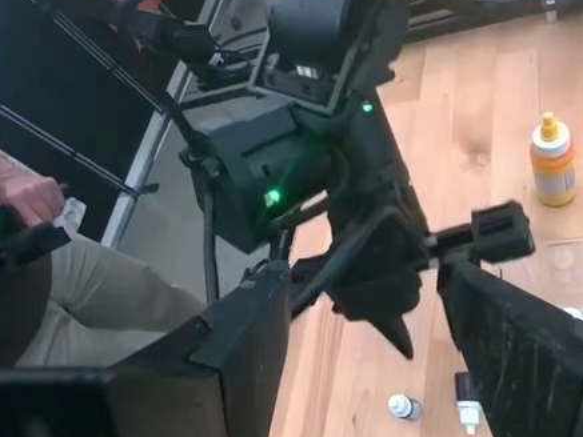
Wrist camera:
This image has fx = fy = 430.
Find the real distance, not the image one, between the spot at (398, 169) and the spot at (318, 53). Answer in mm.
91mm
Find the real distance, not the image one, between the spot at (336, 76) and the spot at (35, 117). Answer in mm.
1860mm
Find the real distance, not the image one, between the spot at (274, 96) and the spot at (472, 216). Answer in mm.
152mm
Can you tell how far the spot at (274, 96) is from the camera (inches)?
9.5in
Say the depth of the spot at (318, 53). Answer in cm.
22.5cm
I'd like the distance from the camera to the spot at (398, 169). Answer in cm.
27.1cm
